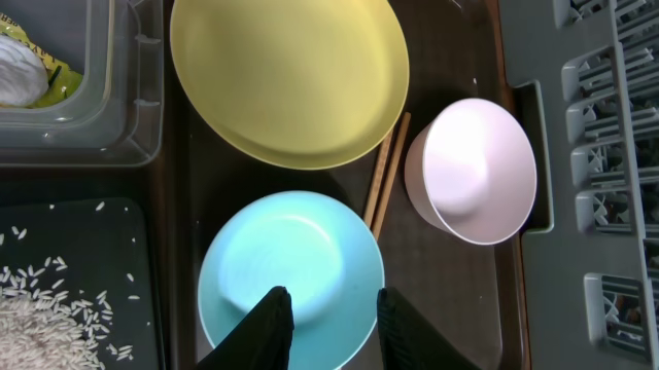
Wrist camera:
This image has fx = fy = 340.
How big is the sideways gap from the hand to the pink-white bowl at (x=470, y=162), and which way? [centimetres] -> About 13.1 cm right.
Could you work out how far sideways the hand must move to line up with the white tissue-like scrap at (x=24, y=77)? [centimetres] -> 16.9 cm left or so.
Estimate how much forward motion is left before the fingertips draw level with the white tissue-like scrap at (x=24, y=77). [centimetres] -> 11.9 cm along the approach axis.
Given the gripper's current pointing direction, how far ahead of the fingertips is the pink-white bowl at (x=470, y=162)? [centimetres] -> 22.3 cm or so.
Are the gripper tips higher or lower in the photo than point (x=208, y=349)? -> The gripper tips are higher in the photo.
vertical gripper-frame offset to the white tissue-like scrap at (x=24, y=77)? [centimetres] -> Shift 4.6 cm up to line up.
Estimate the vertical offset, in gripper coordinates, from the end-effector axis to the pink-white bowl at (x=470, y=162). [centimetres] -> Shift 4.8 cm down.
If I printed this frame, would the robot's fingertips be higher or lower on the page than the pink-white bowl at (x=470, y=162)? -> The robot's fingertips are lower in the frame.
